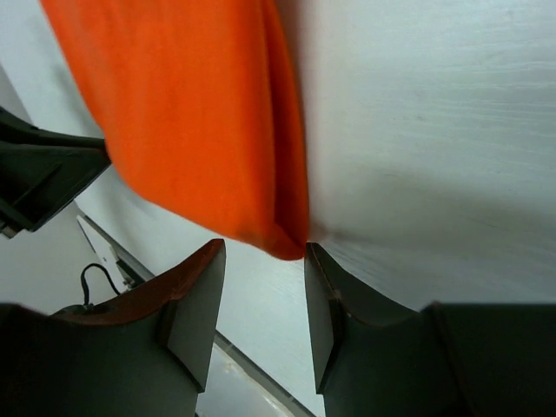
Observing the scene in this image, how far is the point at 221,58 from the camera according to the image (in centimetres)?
12.1

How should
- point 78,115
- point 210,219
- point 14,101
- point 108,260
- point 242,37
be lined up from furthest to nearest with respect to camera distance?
1. point 108,260
2. point 14,101
3. point 78,115
4. point 210,219
5. point 242,37

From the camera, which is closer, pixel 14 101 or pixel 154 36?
pixel 154 36

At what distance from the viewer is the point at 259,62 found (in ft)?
0.38

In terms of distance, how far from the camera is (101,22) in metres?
0.17

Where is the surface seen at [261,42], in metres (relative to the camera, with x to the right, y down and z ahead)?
(-0.006, -0.057, 0.113)

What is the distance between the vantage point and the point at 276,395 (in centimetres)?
31.5

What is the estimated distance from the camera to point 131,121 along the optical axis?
195 mm

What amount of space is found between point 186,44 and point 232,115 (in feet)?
0.11

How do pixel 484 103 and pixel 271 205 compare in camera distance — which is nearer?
pixel 484 103

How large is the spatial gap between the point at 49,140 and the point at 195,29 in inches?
8.36

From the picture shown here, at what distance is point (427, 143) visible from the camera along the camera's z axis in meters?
0.10

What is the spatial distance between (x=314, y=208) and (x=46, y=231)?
741 millimetres

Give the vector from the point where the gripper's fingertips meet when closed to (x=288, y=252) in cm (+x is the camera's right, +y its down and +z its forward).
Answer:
(1.1, 0.1, 0.7)

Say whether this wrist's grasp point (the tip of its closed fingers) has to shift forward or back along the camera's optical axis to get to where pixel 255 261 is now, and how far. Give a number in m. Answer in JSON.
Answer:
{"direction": "forward", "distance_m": 0.062}

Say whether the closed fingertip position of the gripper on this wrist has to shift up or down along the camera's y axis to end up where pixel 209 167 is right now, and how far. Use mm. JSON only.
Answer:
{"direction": "up", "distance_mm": 38}

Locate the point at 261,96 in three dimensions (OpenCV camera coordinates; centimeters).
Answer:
(-0.6, -4.2, 12.2)

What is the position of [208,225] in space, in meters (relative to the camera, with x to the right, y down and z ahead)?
(-0.037, 0.006, 0.181)

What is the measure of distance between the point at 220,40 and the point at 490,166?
0.309 feet

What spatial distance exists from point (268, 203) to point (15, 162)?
239 millimetres

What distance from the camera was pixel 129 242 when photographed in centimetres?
48.4

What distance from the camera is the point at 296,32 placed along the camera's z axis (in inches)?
4.28

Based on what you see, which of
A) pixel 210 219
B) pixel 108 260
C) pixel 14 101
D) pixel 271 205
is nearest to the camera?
pixel 271 205

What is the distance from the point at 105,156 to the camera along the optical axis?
276 mm

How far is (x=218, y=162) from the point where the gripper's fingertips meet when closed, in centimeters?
4.4

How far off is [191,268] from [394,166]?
7.3cm

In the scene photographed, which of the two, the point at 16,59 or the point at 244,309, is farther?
the point at 16,59
